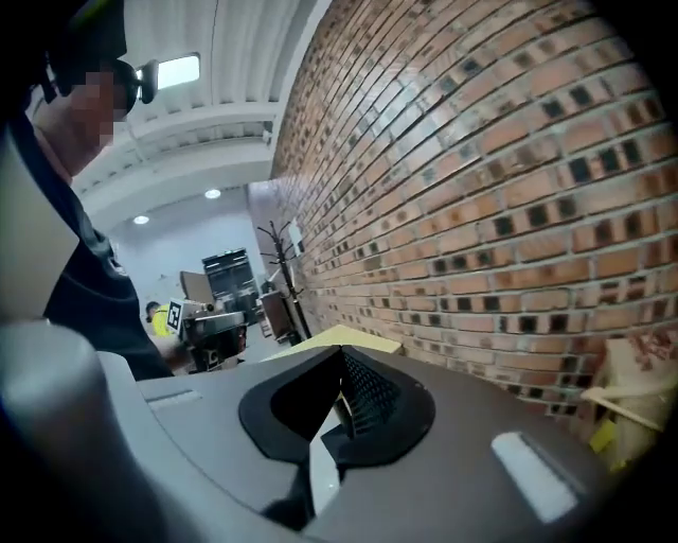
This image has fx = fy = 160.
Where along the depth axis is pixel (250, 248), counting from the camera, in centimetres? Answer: about 620.1 cm
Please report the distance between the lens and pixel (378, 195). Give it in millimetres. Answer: about 536 mm
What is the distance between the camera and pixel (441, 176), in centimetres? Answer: about 34.2 cm
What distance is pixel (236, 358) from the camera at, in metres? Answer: about 2.534 m
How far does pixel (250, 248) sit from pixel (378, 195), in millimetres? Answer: about 6940 mm
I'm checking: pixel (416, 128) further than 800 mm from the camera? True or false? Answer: false
